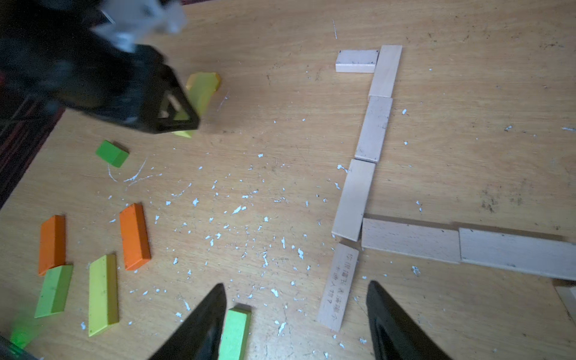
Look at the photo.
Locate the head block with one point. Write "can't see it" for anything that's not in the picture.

(357, 61)

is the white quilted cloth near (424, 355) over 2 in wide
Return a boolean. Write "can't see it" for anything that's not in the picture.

can't see it

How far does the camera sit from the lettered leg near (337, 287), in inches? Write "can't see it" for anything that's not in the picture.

8.2 in

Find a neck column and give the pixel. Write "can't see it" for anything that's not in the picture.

(374, 127)

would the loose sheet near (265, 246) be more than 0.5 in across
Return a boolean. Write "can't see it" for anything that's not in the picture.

can't see it

